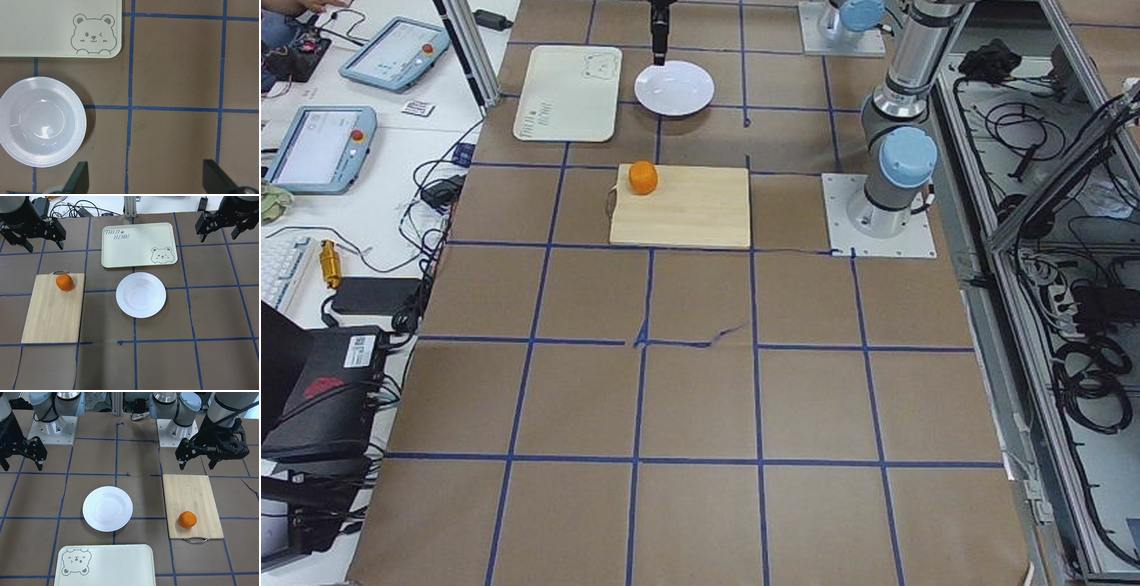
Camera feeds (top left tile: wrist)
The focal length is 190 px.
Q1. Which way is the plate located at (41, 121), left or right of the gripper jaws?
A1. left

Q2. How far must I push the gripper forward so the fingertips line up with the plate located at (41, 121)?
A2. 32.3 cm

